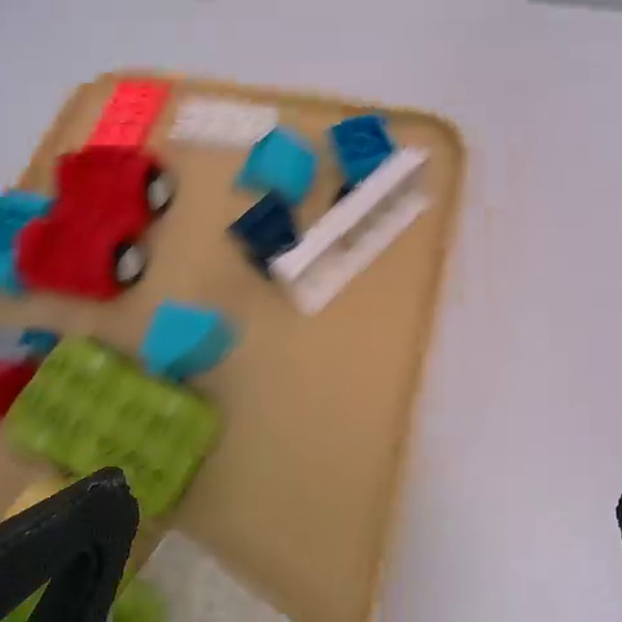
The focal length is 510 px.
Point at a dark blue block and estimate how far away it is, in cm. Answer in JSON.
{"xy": [263, 232], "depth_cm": 26.2}
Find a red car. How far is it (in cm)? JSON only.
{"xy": [92, 220], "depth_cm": 27.9}
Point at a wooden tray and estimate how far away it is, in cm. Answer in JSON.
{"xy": [337, 428], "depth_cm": 25.3}
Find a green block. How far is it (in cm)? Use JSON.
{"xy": [108, 414], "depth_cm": 23.7}
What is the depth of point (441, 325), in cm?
27.2
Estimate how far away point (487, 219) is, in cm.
29.5
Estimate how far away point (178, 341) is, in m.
0.24
